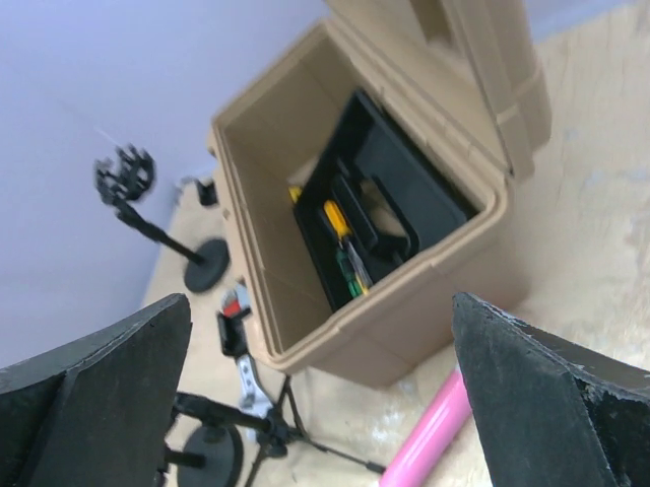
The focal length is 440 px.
Is the microphone seen at <431, 436> nearer to the camera than the spot at <58, 308>, or the other way round? Return JSON.
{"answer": "microphone seen at <431, 436>"}
Is the spot at <217, 242> nearer to the camera than the spot at <381, 378>, or the other way round? Return JSON.
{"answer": "spot at <381, 378>"}
The spot at <270, 225> is how far from the camera? In metres, please. Roughly is fine. Return JSON.
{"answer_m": 0.54}
camera to the spot at <89, 61> distance pls
In metres, please. Roughly is fine. Return JSON.
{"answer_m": 0.77}
When you look at this picture and think about how far things are from the camera, which would you say is nearer, the spot at <119, 168> or the spot at <91, 226>? Return JSON.
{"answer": "spot at <119, 168>"}
Could you work out the distance between the spot at <119, 168> and the microphone seen at <431, 436>? In metres, please. Roughly is fine. Return JSON.
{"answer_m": 0.58}
How far is the spot at <270, 225> to the spot at <381, 378>? In metres, please. Roughly is fine. Return JSON.
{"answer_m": 0.22}
How far is the spot at <89, 61> from the spot at <217, 242>? In metres, please. Roughly is fine. Return JSON.
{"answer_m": 0.39}
